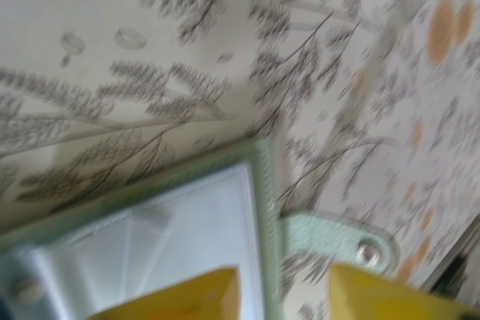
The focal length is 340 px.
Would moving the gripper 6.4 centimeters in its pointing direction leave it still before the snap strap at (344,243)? No.
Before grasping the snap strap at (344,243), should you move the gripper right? Yes.
